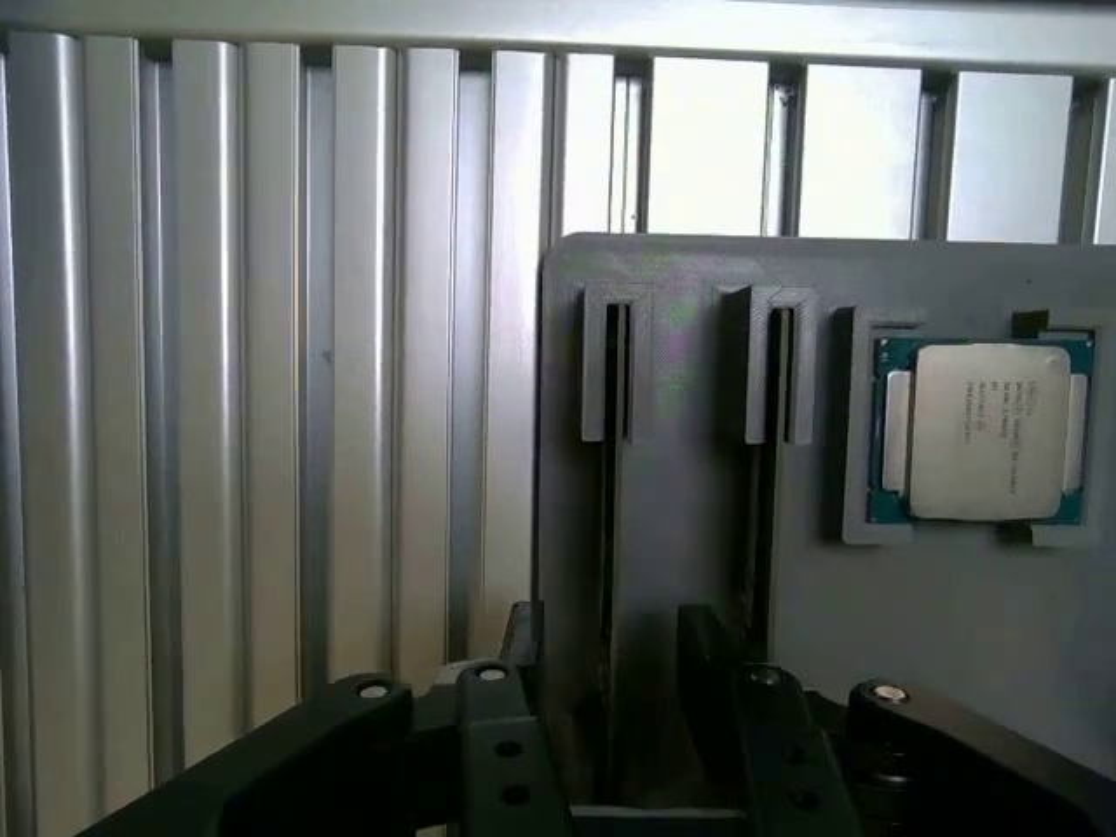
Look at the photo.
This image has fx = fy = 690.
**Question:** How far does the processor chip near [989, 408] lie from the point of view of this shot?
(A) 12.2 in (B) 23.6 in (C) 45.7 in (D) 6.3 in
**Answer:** D

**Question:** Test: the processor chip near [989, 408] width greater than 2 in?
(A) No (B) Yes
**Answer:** A

